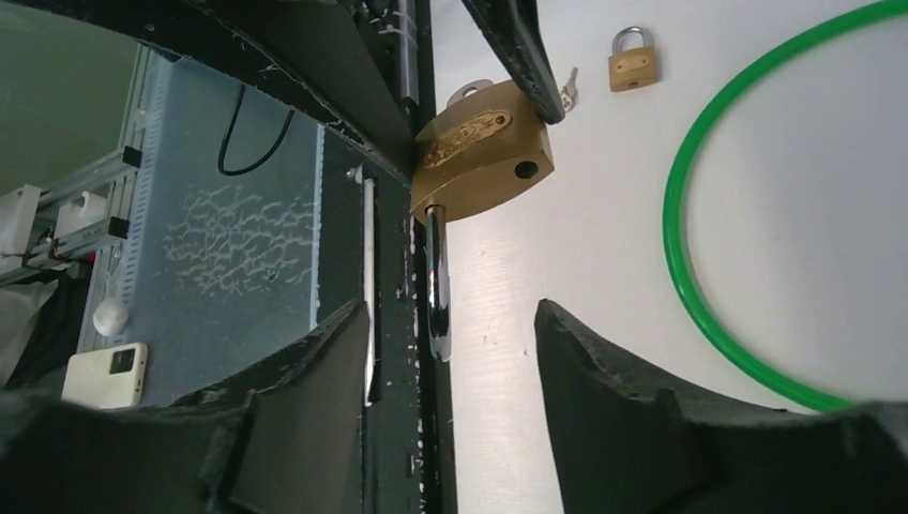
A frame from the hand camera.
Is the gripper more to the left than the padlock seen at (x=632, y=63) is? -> Yes
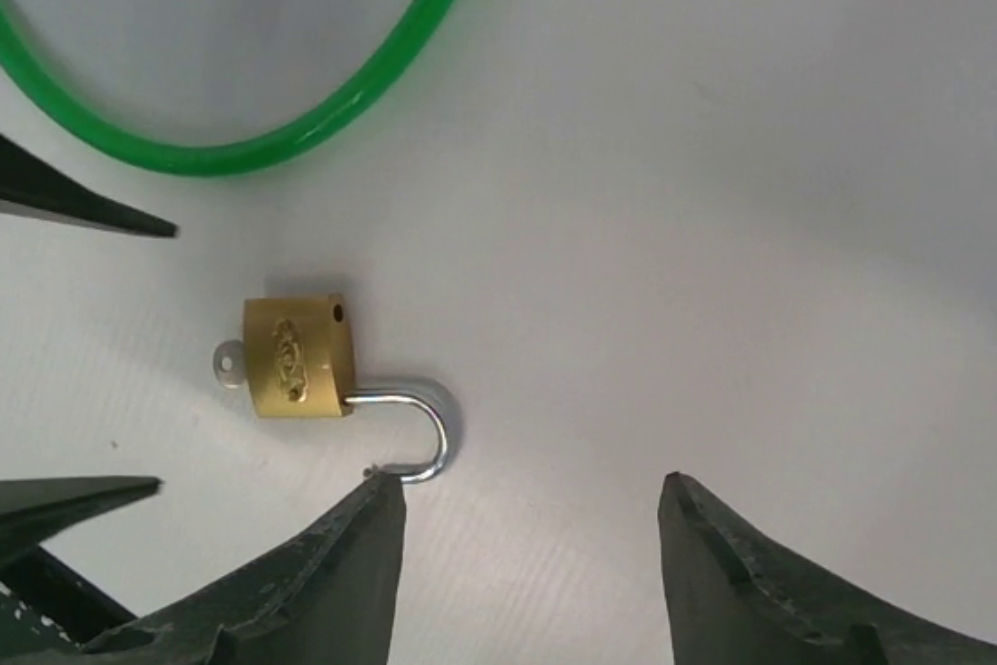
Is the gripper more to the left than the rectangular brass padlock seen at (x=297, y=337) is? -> No
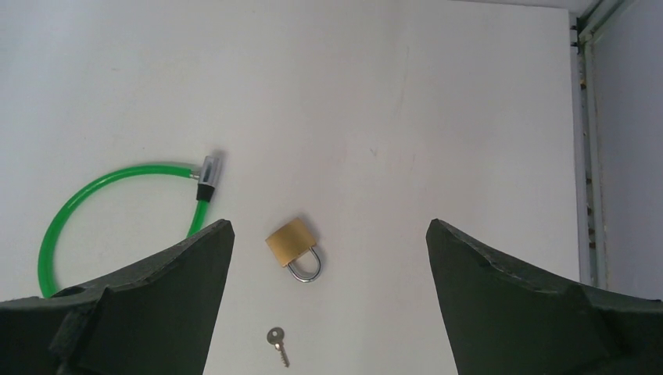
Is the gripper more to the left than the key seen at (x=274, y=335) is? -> No
